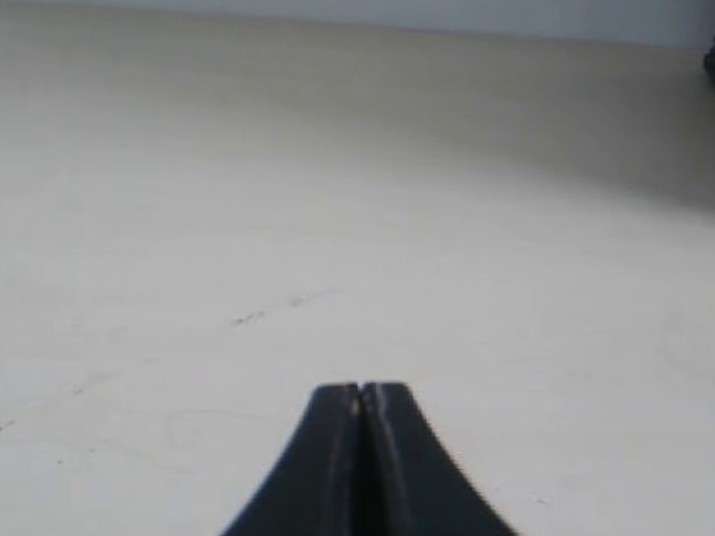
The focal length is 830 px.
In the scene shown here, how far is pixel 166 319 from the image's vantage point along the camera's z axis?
0.38 meters

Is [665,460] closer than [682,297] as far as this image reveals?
Yes

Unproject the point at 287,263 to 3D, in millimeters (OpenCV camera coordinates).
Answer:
(-35, -2, 415)

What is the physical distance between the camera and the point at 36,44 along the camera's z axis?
58.2 centimetres

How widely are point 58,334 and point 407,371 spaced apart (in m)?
0.15

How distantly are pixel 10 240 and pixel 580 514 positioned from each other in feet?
0.95

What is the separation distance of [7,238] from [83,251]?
39 millimetres

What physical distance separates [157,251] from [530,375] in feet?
0.62

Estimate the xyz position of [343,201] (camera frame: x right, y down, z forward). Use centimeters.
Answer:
(-0.8, -3.7, 46.2)

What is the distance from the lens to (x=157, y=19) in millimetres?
634

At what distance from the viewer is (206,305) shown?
38.6 cm

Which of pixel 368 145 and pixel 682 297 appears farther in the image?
pixel 368 145

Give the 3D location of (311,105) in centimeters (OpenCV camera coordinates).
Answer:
(-3.1, -10.9, 54.9)

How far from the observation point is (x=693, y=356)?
15.28 inches

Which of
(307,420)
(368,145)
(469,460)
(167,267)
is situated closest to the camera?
(307,420)

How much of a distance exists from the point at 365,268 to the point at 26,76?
285 mm

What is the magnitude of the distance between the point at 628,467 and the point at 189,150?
0.30 m

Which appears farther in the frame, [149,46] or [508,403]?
[149,46]

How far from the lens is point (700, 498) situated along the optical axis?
0.33m

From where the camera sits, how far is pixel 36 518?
294mm

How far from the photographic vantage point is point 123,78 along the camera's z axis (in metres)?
0.55

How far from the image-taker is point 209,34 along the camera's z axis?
0.62 m

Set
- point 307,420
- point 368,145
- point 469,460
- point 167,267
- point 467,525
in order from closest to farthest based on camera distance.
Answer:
point 467,525, point 307,420, point 469,460, point 167,267, point 368,145
